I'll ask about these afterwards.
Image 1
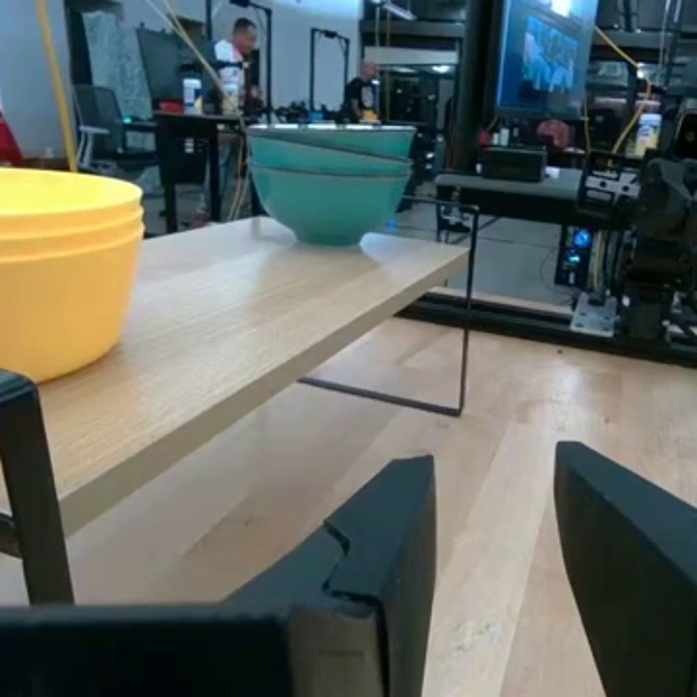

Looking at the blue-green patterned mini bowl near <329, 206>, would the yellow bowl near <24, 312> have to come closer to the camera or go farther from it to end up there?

Farther.

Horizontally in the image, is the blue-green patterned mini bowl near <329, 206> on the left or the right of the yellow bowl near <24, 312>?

Right.

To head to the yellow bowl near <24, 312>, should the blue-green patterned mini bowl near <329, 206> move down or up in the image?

Down.

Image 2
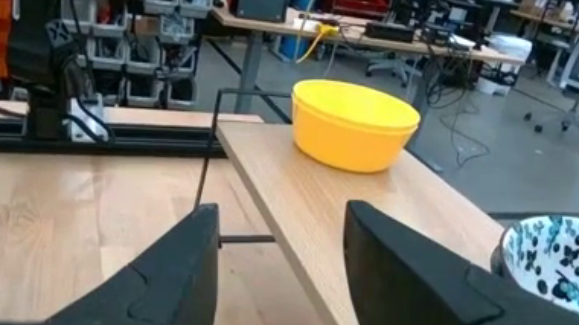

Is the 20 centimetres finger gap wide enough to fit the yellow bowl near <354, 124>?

Yes.

